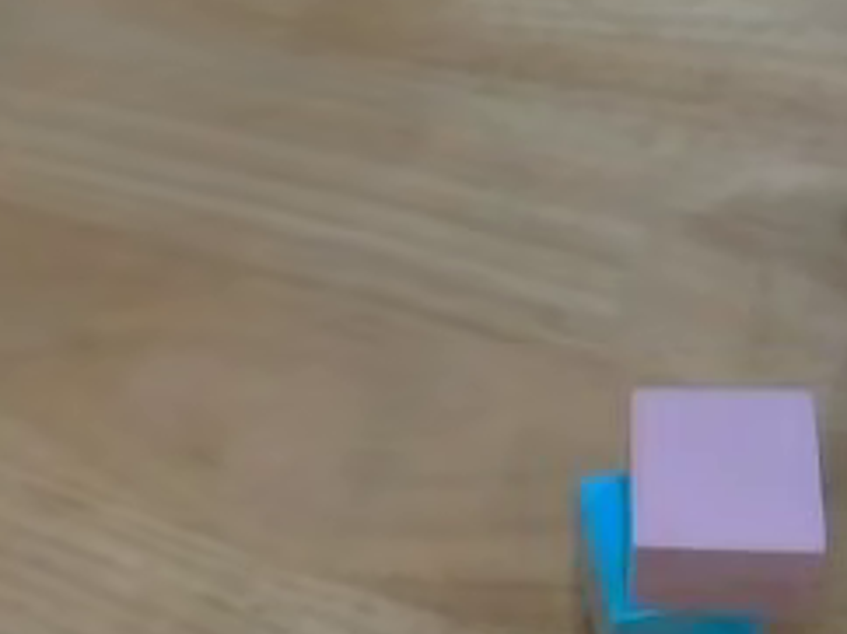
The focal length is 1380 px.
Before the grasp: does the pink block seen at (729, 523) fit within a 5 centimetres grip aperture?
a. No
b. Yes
b.
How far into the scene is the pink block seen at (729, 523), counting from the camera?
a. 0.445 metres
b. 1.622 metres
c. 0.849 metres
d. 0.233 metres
d.
